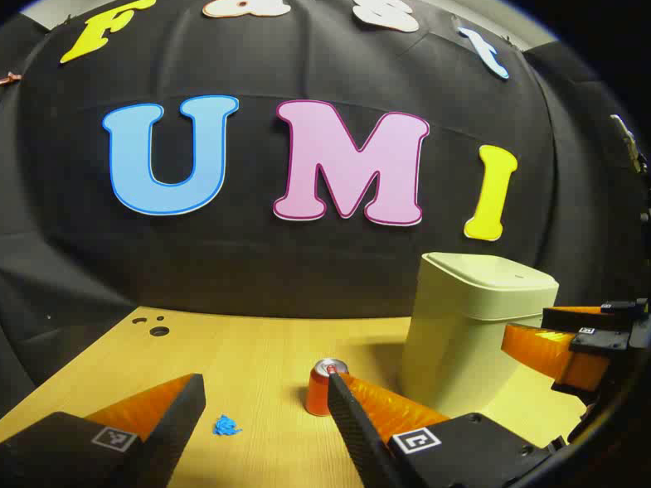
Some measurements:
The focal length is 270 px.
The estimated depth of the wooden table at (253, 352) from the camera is 54.9 cm.
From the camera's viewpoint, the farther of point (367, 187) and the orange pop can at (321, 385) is point (367, 187).
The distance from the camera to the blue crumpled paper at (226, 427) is 29.7 cm.
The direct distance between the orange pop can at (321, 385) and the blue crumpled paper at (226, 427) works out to 16.7 cm.
